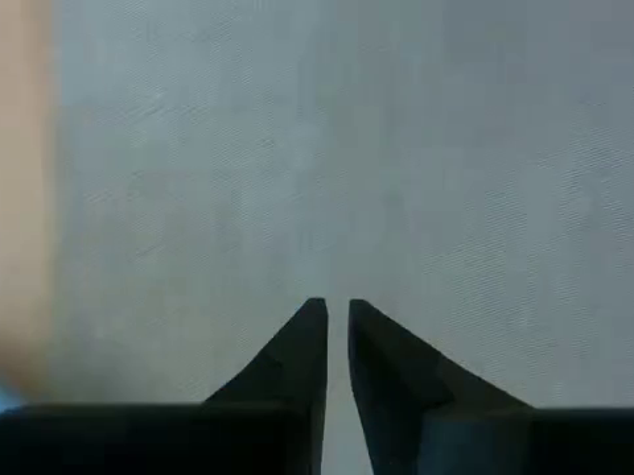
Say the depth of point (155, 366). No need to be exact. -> 17 centimeters
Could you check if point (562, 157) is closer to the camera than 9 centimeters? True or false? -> false
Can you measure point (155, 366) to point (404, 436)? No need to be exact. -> 13 centimeters
